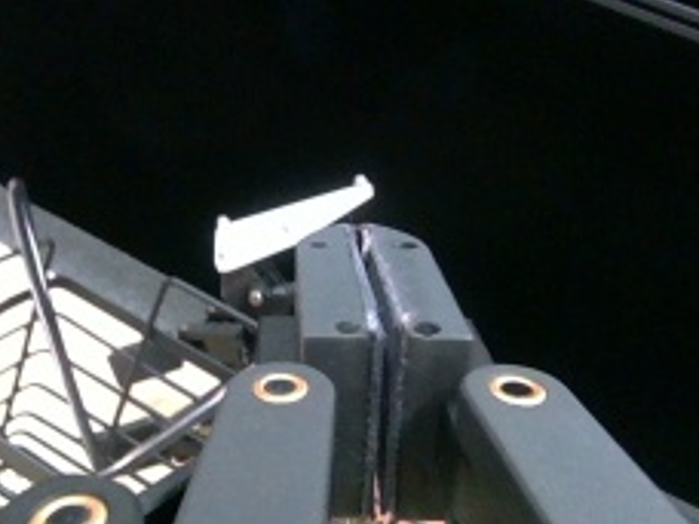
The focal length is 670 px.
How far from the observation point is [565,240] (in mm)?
1183

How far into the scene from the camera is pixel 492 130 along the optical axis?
115.7 centimetres

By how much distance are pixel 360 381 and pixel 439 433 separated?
0.011 meters

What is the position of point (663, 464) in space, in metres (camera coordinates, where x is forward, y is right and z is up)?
(1.267, 0.568, -0.367)

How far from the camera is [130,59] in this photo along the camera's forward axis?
130.5 cm

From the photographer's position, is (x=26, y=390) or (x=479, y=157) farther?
(x=479, y=157)

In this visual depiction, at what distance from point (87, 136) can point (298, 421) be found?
1.468 meters

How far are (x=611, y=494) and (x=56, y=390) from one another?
381mm

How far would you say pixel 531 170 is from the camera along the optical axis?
1161 mm

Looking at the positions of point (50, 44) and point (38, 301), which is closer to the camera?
point (38, 301)

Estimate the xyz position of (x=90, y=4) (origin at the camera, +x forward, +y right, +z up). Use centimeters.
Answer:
(129.2, -52.6, 52.3)

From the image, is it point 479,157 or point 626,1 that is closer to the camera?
point 626,1

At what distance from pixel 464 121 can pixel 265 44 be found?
0.394m

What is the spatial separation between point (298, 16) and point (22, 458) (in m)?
1.130

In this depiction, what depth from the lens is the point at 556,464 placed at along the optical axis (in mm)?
62

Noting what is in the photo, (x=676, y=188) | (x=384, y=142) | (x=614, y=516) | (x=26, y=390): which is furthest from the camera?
(x=384, y=142)

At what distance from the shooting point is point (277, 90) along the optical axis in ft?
4.073

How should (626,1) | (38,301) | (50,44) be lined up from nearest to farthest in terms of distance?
(38,301) < (626,1) < (50,44)

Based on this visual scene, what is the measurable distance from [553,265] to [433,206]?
0.232 m

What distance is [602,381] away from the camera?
49.11 inches

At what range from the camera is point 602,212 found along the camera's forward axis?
115.2cm

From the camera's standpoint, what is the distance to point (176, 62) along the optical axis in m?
1.281

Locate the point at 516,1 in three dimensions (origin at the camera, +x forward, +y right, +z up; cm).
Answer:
(107.8, 26.8, 42.1)
